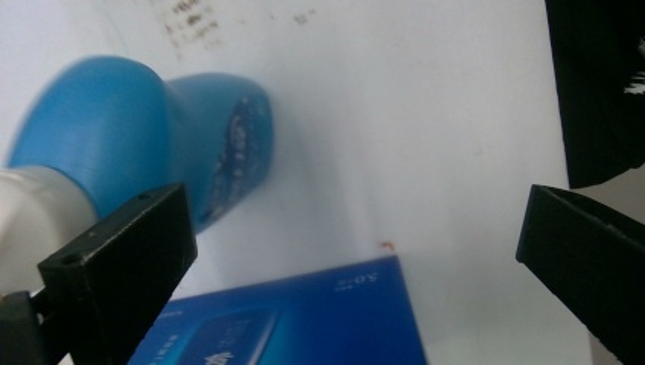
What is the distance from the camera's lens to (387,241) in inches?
10.79

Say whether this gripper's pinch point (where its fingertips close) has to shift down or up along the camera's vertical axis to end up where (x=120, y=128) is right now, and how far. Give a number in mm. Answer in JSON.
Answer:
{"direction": "up", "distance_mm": 19}

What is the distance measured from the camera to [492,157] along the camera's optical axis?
25.0 cm

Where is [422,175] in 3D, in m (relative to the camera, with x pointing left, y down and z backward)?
(-0.078, -0.006, -0.258)

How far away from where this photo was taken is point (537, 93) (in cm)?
23.7

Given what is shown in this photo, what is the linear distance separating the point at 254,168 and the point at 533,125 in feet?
0.67

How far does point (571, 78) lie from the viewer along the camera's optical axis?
23.3 centimetres

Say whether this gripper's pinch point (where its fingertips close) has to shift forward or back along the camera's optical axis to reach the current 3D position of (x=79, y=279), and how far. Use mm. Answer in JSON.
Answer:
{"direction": "back", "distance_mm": 55}

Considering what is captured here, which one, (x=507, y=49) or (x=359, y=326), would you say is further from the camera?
(x=507, y=49)

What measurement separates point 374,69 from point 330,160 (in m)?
0.08

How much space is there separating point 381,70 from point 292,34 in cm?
7.0

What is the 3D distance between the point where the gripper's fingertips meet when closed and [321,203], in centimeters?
16.0

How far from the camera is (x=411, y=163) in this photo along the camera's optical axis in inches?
10.11

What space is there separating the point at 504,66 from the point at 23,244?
273 mm

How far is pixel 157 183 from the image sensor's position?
4.32 inches

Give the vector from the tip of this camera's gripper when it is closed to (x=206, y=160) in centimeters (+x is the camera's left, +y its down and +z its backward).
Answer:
(6.1, -1.2, -3.2)

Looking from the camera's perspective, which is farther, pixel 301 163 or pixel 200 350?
pixel 301 163

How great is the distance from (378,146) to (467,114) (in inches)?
2.74

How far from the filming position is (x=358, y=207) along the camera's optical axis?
0.883 feet

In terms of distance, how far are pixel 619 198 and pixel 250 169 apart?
27.8 cm

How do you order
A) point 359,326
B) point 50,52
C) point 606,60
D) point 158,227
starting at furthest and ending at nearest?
point 50,52 > point 606,60 > point 359,326 > point 158,227

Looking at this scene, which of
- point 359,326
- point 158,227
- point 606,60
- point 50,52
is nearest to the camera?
point 158,227

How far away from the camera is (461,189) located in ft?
0.85

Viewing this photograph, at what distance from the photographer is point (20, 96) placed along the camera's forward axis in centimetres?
27.1

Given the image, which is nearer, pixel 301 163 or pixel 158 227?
pixel 158 227

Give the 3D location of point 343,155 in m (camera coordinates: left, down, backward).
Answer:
(-0.016, -0.021, -0.260)

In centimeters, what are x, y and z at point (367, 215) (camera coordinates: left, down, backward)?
(-3.6, 2.6, -27.0)
